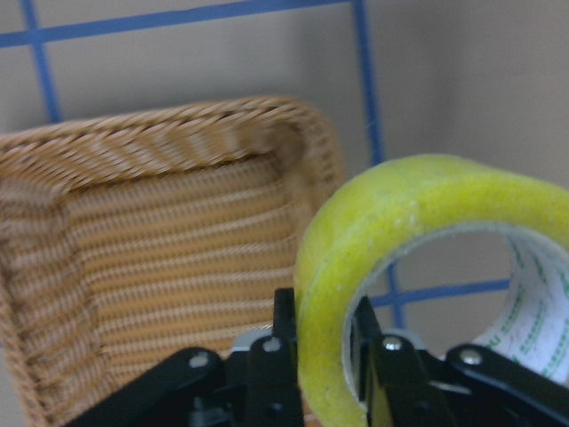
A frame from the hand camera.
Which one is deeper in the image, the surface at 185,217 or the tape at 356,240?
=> Comparing the surface at 185,217 and the tape at 356,240, the more distant object is the surface at 185,217.
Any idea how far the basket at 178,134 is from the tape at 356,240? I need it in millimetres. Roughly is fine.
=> The estimated distance from the tape at 356,240 to the basket at 178,134 is 193 mm.
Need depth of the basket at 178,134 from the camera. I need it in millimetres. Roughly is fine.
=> From the viewpoint of this photo, the basket at 178,134 is 280 mm away.
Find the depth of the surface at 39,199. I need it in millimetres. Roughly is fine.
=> Along the camera's viewing axis, the surface at 39,199 is 300 mm out.
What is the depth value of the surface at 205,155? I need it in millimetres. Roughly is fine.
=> The surface at 205,155 has a depth from the camera of 308 mm.
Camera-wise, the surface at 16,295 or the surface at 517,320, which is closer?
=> From the camera's viewpoint, the closer of the surface at 16,295 and the surface at 517,320 is the surface at 517,320.
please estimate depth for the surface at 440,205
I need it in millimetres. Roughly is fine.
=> The distance from the camera to the surface at 440,205 is 119 mm.
